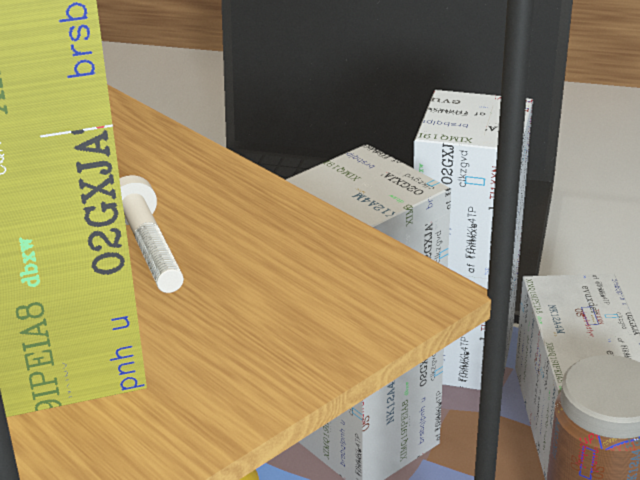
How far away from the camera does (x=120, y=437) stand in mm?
439

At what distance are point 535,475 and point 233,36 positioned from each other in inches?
19.88

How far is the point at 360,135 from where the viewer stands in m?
1.082

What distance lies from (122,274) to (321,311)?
0.341 ft

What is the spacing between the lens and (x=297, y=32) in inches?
41.44

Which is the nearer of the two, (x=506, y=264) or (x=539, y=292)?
(x=506, y=264)

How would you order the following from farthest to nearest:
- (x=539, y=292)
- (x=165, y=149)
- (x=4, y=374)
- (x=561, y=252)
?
(x=561, y=252), (x=539, y=292), (x=165, y=149), (x=4, y=374)

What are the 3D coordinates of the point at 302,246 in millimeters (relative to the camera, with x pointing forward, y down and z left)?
(545, 3, 8)

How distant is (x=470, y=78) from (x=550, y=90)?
0.070 metres

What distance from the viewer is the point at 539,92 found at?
3.352 feet

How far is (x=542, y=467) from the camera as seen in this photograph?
0.766 metres

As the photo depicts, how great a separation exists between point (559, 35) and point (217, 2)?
1.488 feet

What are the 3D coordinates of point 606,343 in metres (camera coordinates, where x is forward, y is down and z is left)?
(0.746, 0.065, -0.181)

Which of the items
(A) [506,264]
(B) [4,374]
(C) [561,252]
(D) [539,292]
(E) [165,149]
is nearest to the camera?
(B) [4,374]

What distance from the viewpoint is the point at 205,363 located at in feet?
1.557

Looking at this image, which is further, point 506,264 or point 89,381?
point 506,264

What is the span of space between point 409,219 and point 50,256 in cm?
29.0

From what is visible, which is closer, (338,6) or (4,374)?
(4,374)

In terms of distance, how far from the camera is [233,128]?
1111 millimetres

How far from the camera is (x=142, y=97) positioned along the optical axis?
4.083 feet

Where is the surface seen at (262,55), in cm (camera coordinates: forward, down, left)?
(107.1, -16.8, 5.2)

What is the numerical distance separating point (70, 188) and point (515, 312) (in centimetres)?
54.7

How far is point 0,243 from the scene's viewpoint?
0.409 m
